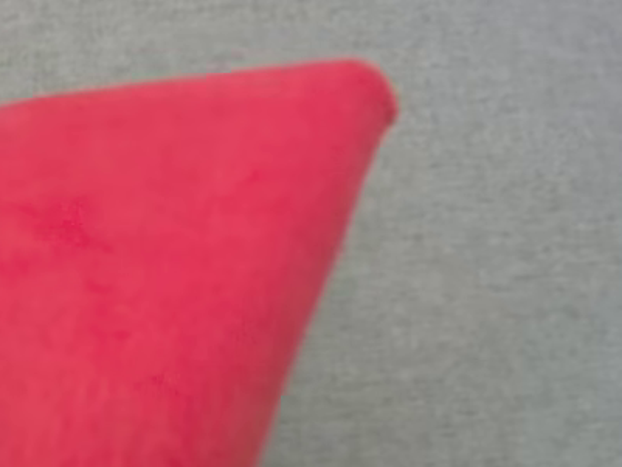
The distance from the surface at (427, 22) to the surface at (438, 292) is 87 millimetres.
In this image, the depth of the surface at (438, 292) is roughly 218 millimetres.
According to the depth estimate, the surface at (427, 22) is 256 millimetres from the camera.
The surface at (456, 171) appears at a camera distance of 235 millimetres.
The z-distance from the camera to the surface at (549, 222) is 235 millimetres.
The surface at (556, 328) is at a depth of 223 millimetres.
